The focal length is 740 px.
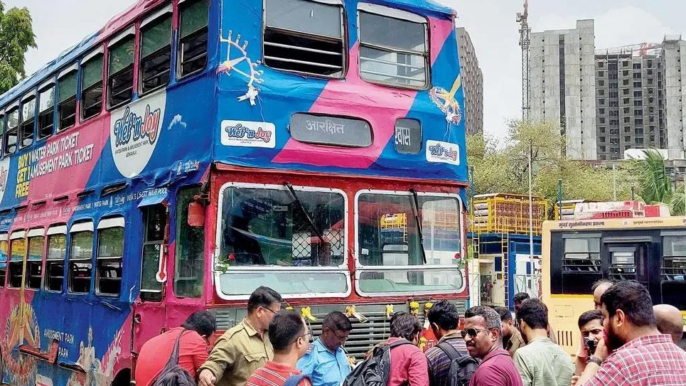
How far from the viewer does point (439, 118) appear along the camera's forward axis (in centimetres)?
753

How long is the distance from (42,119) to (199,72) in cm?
500

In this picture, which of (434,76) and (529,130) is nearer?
(434,76)

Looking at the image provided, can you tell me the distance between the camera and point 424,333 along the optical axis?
6.89 metres

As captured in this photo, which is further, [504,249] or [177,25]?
[504,249]

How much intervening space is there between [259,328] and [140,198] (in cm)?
278

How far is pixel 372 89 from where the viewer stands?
23.5 ft

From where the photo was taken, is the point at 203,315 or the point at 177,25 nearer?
the point at 203,315

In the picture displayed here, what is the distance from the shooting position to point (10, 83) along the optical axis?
3165 cm

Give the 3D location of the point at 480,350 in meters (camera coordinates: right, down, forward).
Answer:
(0.78, 0.89, 4.17)

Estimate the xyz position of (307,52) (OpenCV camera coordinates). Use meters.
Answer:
(-0.33, -1.30, 6.93)

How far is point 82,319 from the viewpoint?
852 cm

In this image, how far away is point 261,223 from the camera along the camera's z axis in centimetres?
635

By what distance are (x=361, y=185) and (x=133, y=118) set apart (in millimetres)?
2696

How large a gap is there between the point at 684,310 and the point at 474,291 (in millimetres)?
11058

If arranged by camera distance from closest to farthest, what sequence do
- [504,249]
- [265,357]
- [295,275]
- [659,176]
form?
[265,357]
[295,275]
[504,249]
[659,176]

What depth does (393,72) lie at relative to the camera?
744 centimetres

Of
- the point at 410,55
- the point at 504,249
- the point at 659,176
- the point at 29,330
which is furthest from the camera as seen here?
the point at 659,176

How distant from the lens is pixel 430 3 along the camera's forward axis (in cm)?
785

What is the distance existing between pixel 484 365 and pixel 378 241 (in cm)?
299

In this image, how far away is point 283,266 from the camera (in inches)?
251

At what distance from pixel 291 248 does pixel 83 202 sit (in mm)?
3563

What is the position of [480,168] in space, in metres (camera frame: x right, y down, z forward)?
(9.10, -1.65, 49.01)
